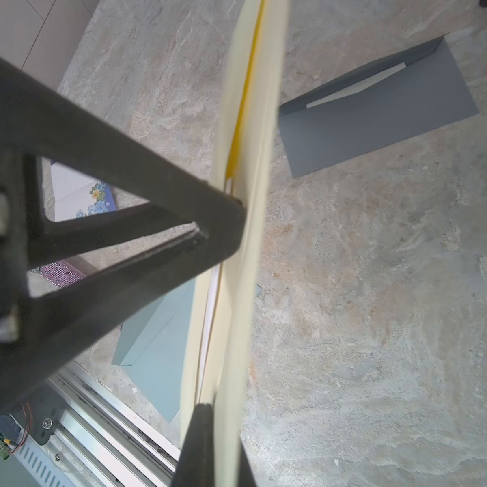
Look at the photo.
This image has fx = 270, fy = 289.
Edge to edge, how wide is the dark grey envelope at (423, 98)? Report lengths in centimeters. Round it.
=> 11
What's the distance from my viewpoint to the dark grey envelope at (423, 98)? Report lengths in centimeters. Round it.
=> 35
